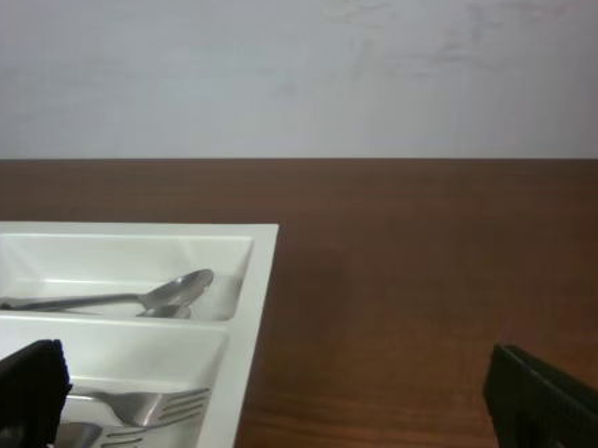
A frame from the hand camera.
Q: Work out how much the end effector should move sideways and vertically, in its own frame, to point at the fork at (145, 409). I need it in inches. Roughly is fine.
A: Left 3 inches, down 6 inches.
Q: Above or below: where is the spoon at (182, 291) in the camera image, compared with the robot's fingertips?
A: Above.
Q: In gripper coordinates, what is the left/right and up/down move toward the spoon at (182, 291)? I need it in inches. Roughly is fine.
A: Left 3 inches, down 6 inches.
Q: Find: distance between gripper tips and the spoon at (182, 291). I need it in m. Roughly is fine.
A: Approx. 0.27 meters.
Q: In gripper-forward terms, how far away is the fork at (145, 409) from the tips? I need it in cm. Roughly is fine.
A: Approx. 13 centimeters.
